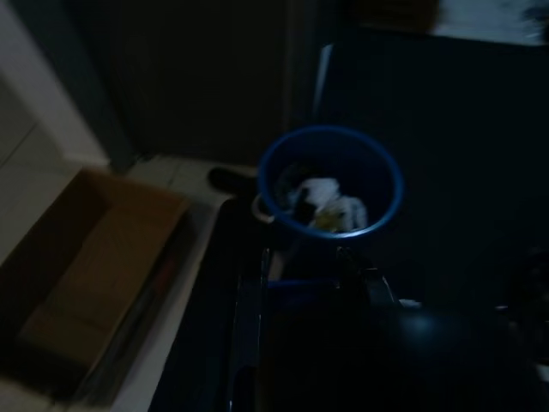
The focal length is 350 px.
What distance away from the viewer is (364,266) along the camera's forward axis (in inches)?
6.24

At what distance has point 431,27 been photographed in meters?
1.38

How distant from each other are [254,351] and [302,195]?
67.7cm

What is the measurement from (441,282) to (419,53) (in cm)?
91.9

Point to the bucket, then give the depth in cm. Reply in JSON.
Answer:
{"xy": [331, 184], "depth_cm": 75.2}

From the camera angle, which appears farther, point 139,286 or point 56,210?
point 56,210

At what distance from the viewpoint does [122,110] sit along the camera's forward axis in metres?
0.91

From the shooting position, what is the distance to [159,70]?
2.539 feet

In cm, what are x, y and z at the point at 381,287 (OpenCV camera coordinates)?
(3.9, 3.1, 13.1)

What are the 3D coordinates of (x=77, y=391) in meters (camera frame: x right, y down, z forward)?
(-0.330, 0.306, 0.576)

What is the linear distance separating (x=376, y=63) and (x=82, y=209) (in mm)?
1093

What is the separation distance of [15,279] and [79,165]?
0.41 meters

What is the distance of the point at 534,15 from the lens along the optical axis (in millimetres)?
1445

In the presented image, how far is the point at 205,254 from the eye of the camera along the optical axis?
2.850 ft

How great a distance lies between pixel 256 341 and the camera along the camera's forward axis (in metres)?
0.10

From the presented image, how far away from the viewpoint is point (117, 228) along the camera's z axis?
0.90 meters

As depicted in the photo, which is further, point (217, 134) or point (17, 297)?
point (217, 134)

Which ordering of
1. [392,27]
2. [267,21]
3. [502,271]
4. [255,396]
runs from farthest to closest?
[392,27] → [502,271] → [267,21] → [255,396]
